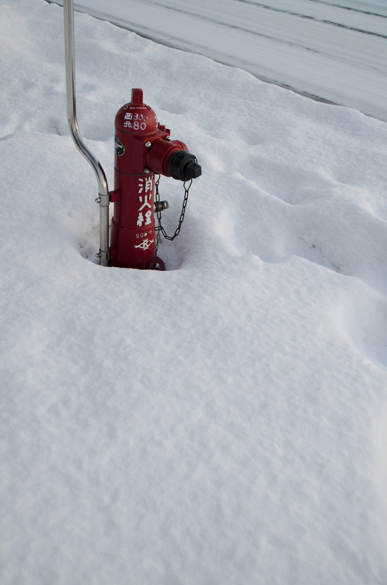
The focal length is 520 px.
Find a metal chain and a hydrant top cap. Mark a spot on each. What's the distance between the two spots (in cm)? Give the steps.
Metal chain: pixel (159, 214), depth ≈ 229.3 cm
Hydrant top cap: pixel (136, 116), depth ≈ 186.0 cm
Offset in the image plane ≈ 29.1 cm
Depth offset = 229.3 - 186.0 = 43.3 cm
Total distance = √(offset in the image plane² + depth offset²) = √(29.1² + 43.3²) = 52.2 cm
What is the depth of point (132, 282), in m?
1.91
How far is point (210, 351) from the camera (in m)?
1.69
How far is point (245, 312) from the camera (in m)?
1.83
